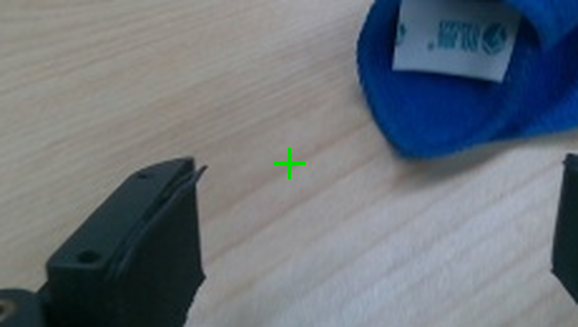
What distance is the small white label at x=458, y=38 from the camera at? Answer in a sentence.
The depth of the small white label at x=458, y=38 is 14.3cm.
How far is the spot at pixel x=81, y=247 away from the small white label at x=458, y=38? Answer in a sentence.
As the crow flies, the spot at pixel x=81, y=247 to the small white label at x=458, y=38 is 11.1cm.
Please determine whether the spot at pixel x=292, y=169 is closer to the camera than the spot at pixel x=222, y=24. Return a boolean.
True
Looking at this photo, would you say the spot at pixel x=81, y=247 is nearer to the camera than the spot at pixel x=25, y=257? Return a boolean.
True
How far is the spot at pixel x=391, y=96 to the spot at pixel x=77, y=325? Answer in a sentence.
The distance from the spot at pixel x=391, y=96 to the spot at pixel x=77, y=325 is 10.7cm.
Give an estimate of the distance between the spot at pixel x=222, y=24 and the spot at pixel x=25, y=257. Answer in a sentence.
The segment joining the spot at pixel x=222, y=24 and the spot at pixel x=25, y=257 has a length of 9.1cm.
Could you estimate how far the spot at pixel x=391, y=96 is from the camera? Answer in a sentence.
By my estimate, the spot at pixel x=391, y=96 is 15.2cm from the camera.
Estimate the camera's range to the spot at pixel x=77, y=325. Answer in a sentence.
The picture puts the spot at pixel x=77, y=325 at a depth of 6.9cm.
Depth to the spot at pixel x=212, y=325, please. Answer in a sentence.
In camera coordinates, the spot at pixel x=212, y=325 has a depth of 12.8cm.
